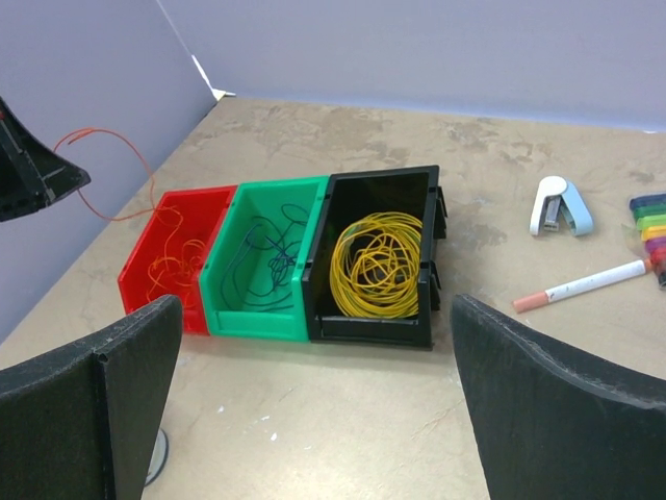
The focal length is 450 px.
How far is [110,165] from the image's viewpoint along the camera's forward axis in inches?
30.43

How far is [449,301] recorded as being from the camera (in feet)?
1.503

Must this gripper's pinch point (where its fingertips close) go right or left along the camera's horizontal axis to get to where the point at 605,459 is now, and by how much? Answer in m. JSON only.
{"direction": "right", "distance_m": 0.048}

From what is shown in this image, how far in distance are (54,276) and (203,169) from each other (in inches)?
12.14

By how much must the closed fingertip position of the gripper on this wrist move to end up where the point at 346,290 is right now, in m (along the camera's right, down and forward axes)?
(0.019, 0.022, 0.304)

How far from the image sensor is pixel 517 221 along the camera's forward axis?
0.489 meters

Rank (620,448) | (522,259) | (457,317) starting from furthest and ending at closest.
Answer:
(522,259) > (457,317) > (620,448)

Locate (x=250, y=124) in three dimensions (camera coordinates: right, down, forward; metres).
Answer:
(-0.144, -0.217, 0.781)

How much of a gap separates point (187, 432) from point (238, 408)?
0.061 metres

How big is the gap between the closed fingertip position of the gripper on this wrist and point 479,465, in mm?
291

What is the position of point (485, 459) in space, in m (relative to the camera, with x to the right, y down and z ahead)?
(0.041, 0.056, 0.121)

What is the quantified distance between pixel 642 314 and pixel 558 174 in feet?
0.599

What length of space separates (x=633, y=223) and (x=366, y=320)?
27.6 cm

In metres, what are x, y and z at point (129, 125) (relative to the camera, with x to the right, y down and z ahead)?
(-0.360, -0.220, 0.788)

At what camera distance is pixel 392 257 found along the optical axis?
18.96 inches

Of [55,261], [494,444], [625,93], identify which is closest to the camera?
[494,444]

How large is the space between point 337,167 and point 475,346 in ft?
1.739

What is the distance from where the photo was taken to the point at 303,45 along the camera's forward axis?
688 mm

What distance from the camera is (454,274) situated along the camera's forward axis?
475 mm

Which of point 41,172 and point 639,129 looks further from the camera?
point 639,129

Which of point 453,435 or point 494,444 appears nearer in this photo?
point 494,444

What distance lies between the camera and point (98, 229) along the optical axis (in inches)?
30.76

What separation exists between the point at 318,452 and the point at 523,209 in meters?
0.328

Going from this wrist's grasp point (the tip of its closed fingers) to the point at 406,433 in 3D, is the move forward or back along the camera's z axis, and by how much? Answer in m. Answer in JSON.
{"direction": "forward", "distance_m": 0.246}

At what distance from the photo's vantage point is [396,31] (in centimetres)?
58.7

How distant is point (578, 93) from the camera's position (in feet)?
1.723

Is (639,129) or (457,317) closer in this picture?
(457,317)
